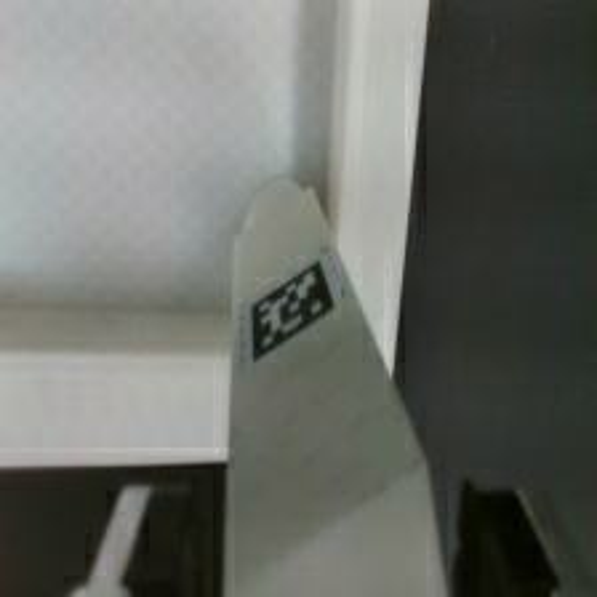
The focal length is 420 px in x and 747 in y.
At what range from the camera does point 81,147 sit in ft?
0.55

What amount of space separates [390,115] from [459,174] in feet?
0.18

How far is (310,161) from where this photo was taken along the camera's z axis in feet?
0.60

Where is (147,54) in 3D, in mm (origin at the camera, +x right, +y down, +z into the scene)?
(-60, -52, 164)

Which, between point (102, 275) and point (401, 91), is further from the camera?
point (102, 275)

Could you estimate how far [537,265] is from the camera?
212 mm

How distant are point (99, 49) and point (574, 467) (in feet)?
0.88

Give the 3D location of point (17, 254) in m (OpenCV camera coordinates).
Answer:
(-0.116, -0.009, 0.171)

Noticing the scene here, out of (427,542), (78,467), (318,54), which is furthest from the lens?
(78,467)

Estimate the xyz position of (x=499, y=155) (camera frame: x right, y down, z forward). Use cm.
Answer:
(9.2, -3.6, 19.7)

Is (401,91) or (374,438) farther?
(401,91)

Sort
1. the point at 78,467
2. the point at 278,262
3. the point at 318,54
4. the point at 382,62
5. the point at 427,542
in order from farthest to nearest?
1. the point at 78,467
2. the point at 318,54
3. the point at 382,62
4. the point at 278,262
5. the point at 427,542

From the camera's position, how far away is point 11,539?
0.20 meters

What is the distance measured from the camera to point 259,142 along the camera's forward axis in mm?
177

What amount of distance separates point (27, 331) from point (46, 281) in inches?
0.65

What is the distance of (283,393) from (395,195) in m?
0.09

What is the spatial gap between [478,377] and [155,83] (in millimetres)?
174

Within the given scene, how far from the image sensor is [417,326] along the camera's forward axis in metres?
0.21

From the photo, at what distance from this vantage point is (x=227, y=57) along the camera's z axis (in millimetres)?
169

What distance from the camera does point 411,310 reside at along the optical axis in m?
0.21

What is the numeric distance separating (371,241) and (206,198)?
7.0cm

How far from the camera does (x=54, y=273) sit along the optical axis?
0.17 metres

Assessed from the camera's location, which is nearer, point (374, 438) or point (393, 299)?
point (374, 438)
